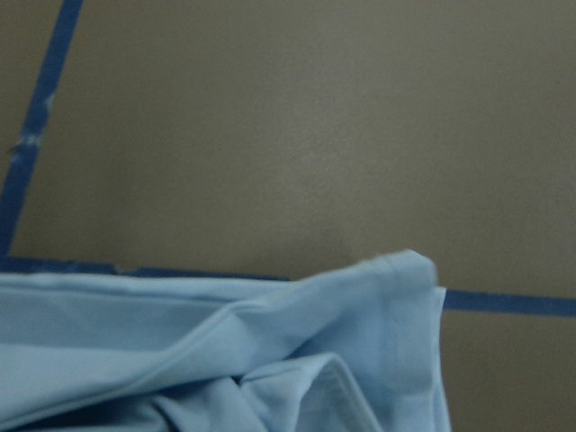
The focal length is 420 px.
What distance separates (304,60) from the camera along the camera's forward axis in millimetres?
252

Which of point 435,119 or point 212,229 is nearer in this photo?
point 212,229

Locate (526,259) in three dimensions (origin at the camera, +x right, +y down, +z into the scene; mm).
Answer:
(131, 25, 231)

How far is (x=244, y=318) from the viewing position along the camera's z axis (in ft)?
0.551

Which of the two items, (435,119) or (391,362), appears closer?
(391,362)

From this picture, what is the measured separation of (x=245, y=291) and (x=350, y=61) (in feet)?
0.530

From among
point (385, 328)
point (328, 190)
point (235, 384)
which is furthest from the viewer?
point (328, 190)

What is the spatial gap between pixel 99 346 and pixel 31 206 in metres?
0.070

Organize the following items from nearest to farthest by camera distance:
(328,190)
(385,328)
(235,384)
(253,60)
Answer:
(235,384) → (385,328) → (328,190) → (253,60)

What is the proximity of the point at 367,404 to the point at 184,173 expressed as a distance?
134 mm

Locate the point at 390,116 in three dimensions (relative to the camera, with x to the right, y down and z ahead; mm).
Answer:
(60, -59, 248)

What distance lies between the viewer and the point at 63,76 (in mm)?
211

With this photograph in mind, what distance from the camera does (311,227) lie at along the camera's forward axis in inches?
8.17

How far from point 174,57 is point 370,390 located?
19.7 centimetres

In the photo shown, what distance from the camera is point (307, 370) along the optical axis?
16.7cm

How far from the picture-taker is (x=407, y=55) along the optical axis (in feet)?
0.902

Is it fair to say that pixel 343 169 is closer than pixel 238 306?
No

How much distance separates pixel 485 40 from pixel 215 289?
0.865 ft

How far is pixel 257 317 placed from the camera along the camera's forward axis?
16.9 cm

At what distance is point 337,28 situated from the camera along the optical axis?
270mm

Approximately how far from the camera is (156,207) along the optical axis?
0.194 m

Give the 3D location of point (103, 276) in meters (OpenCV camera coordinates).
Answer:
(-0.078, 0.026, 0.175)

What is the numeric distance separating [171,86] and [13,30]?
0.280 feet
